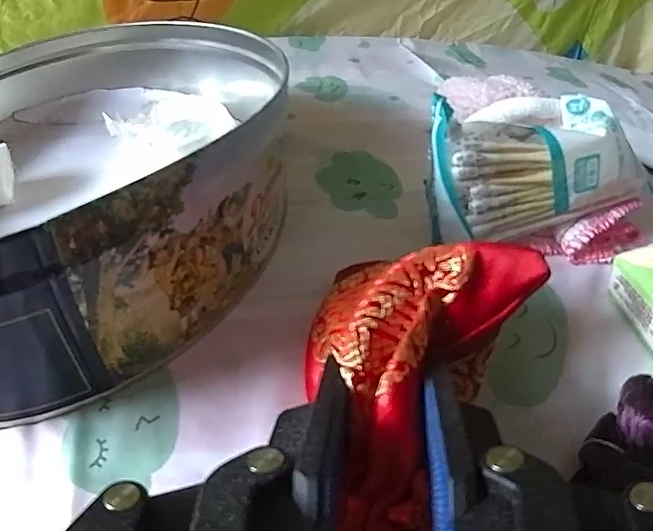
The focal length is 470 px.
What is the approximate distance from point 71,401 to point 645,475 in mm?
169

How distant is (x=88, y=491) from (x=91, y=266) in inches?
2.61

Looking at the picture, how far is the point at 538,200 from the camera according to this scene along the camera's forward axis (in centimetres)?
18.8

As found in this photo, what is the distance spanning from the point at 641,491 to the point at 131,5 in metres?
0.521

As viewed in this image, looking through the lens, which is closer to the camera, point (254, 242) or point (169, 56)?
point (254, 242)

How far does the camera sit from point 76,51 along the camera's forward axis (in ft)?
0.925

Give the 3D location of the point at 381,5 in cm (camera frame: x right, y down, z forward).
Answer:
(5.6, -29.7, 47.5)

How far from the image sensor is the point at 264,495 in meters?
0.076

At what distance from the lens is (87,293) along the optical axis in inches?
4.57

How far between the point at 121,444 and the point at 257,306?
73 millimetres

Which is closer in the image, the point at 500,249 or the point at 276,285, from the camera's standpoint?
the point at 500,249

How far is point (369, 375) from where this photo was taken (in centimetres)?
10.8

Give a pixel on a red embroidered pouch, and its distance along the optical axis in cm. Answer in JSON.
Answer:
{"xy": [421, 318], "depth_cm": 11.5}

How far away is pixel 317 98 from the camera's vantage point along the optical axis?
1.124 feet

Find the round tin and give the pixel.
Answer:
(45,218)

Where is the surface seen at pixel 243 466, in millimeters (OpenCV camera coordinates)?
(-16, 37, 81)

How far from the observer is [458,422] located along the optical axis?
9.0 centimetres

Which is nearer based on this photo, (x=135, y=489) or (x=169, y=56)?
(x=135, y=489)

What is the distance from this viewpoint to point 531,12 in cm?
49.7
